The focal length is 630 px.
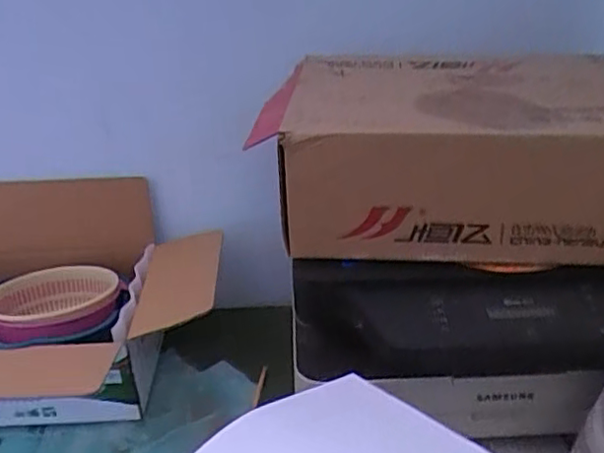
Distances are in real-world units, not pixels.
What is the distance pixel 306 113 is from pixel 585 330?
311mm

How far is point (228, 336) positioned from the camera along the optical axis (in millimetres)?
856

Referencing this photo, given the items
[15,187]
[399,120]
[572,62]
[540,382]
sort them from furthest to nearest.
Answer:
[15,187], [572,62], [540,382], [399,120]

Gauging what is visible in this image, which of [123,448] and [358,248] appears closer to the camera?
[358,248]

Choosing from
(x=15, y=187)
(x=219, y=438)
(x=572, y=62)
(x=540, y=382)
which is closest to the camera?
(x=219, y=438)

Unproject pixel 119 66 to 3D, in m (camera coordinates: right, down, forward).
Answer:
(-0.149, -0.131, 0.518)

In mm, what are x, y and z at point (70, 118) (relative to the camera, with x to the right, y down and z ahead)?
(-259, -121, 709)

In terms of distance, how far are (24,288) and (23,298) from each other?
0.015 metres

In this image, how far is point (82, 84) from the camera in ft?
1.980

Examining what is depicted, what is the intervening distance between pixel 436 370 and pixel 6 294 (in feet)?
1.808

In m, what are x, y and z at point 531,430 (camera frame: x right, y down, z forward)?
(0.234, 0.208, 0.630)

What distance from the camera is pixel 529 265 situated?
0.559 m

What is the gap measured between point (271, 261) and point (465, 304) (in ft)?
1.559

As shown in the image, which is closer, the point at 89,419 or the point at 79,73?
the point at 79,73

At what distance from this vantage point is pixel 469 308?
21.80 inches

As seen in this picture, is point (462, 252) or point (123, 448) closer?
point (462, 252)

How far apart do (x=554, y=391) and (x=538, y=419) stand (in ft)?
0.146

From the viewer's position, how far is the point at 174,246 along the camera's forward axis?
2.756ft

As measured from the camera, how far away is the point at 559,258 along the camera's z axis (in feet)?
1.811

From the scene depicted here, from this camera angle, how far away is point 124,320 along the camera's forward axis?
2.358ft

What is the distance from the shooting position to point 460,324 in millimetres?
543

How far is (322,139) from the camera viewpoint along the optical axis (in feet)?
1.726
